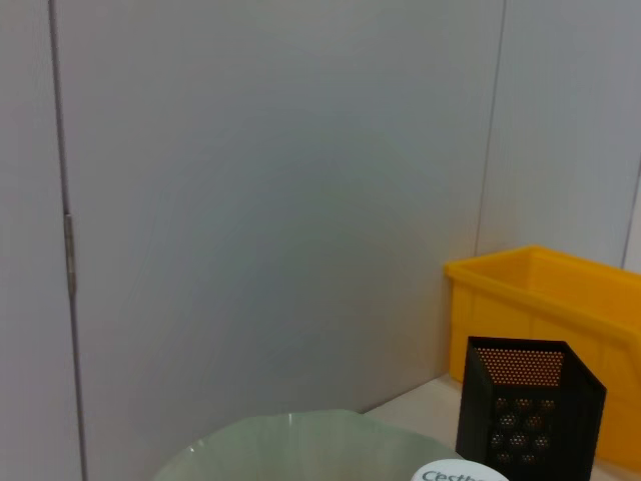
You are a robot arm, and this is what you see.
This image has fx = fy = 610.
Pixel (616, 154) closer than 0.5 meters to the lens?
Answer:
no
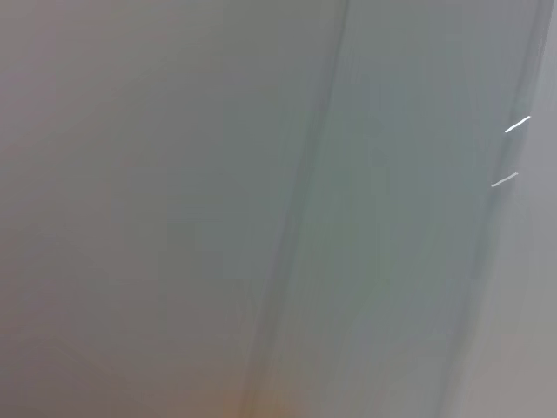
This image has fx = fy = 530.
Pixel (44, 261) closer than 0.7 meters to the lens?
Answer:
yes
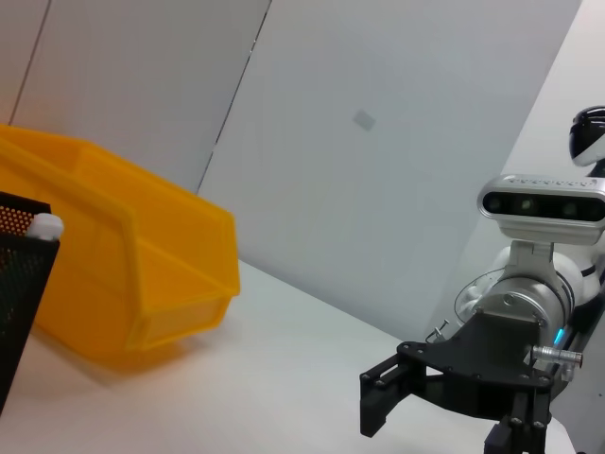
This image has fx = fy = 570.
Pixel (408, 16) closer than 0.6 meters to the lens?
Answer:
no
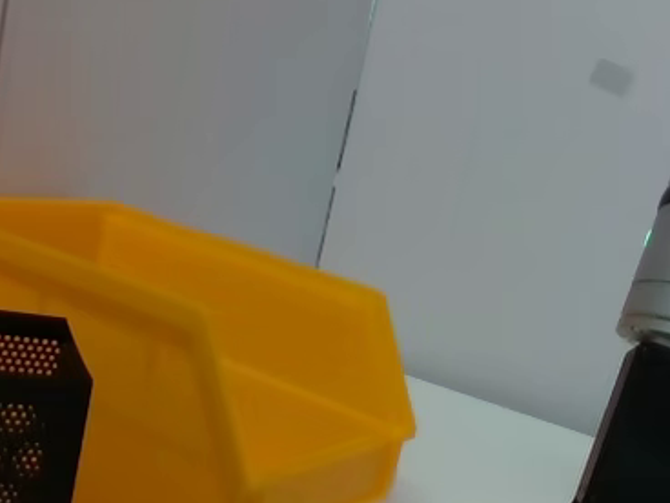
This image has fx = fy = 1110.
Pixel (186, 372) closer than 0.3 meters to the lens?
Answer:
no
